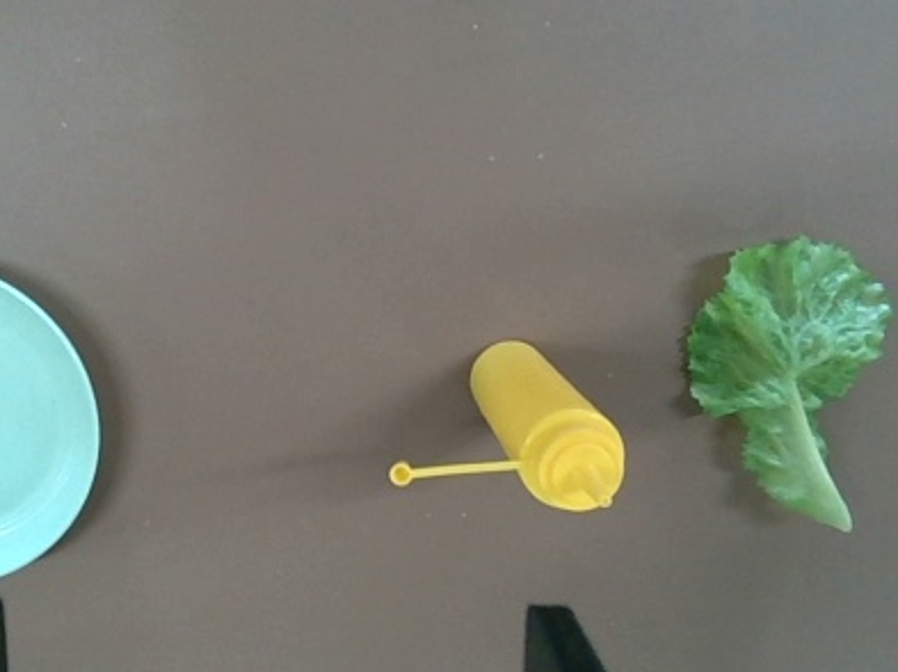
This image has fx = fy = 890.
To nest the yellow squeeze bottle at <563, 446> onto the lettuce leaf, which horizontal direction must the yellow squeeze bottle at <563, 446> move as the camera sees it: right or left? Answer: right
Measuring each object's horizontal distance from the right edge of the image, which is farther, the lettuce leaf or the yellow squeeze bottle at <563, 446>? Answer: the yellow squeeze bottle
